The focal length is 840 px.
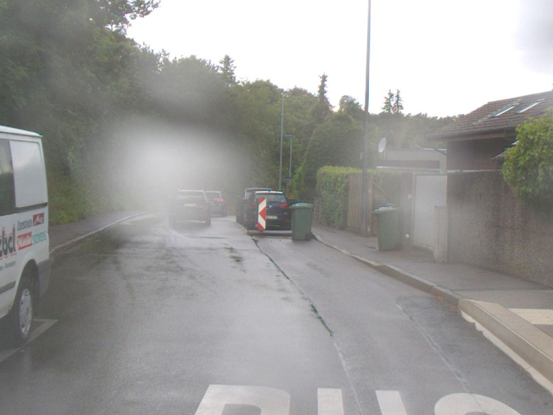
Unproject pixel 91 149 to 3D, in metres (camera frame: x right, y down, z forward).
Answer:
(-9.21, -2.78, 41.84)

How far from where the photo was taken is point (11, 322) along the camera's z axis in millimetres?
7689

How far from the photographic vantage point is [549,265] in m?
12.9

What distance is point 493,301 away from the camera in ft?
34.1

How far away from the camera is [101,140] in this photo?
4456cm

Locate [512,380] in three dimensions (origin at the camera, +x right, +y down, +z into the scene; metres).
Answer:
(1.93, 1.35, 6.97)

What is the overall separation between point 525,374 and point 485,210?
8.87 metres

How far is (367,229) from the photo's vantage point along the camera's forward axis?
26384mm

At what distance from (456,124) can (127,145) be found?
2390 centimetres

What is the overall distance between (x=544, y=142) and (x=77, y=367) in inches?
300

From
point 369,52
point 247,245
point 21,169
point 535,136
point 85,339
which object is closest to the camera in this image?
point 21,169

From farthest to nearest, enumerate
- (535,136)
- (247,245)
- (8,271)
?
(247,245) → (535,136) → (8,271)

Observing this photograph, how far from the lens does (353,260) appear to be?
18757mm

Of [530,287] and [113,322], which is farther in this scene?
[530,287]

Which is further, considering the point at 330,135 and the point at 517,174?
the point at 330,135

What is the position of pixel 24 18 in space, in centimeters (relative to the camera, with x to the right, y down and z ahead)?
(-696, -498, 2308)

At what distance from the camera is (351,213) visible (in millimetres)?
29458

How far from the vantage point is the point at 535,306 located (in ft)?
33.7

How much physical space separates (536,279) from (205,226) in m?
15.8

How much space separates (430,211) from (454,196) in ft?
9.00

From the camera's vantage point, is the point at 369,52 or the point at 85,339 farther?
the point at 369,52

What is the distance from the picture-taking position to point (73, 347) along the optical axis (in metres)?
8.05

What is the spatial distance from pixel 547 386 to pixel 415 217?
15.1 metres
